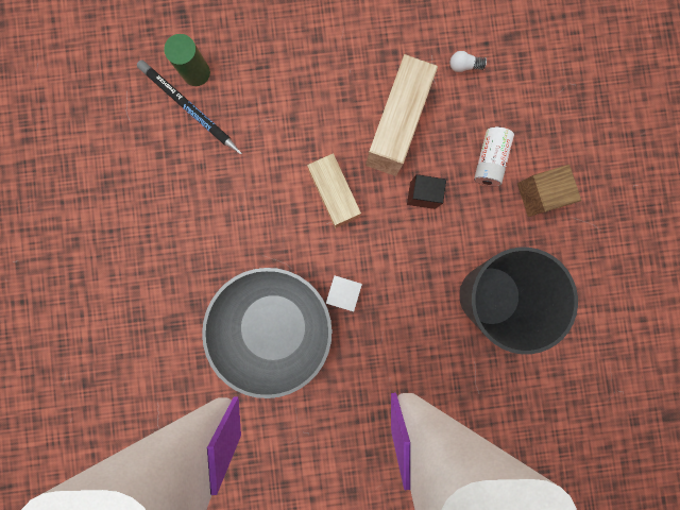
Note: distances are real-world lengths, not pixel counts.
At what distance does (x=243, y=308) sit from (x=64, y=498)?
0.317 m

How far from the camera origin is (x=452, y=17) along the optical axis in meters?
0.416

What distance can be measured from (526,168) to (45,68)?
1.615 ft

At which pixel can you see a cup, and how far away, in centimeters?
[521, 300], 39.4 centimeters

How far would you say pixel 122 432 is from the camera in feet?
1.284

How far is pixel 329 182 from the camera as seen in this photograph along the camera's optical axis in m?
0.380

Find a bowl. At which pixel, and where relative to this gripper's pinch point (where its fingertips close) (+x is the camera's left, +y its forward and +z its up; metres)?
(267,333), offset (0.062, 0.256, -0.022)

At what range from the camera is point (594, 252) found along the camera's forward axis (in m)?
0.405

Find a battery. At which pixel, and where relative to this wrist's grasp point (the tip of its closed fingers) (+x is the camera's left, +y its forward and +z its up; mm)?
[494,156], offset (-153, 245, 146)

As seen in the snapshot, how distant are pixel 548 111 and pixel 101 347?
500 millimetres

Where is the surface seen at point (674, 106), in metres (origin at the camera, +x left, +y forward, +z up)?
(-0.338, 0.413, 0.150)

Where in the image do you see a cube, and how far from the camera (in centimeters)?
[343,293], 37.4 centimeters

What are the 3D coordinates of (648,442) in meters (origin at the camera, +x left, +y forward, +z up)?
(-0.299, 0.396, -0.182)

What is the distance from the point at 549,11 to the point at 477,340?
0.343m

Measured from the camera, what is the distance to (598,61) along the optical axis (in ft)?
1.362

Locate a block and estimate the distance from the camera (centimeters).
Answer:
[334, 190], 38.0 centimeters

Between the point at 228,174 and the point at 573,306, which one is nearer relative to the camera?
the point at 573,306

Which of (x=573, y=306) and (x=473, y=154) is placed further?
(x=473, y=154)

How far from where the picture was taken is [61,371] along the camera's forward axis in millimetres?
394

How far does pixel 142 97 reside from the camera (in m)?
0.409

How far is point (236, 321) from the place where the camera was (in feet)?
1.283
